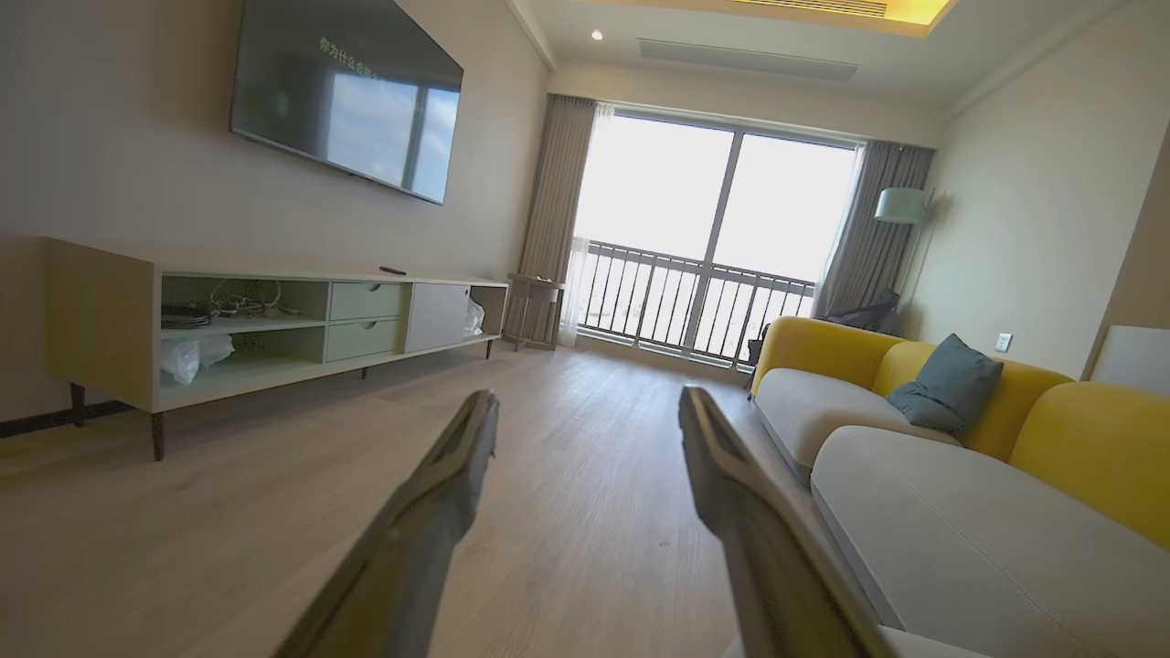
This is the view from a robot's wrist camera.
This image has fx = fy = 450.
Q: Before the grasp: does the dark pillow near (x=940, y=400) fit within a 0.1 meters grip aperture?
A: Nope.
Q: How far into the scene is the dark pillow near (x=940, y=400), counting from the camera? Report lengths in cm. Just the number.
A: 154.6
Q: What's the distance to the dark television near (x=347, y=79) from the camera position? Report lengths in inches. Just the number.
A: 63.5
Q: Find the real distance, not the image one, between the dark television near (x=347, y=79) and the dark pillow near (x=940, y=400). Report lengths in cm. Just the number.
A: 240.0
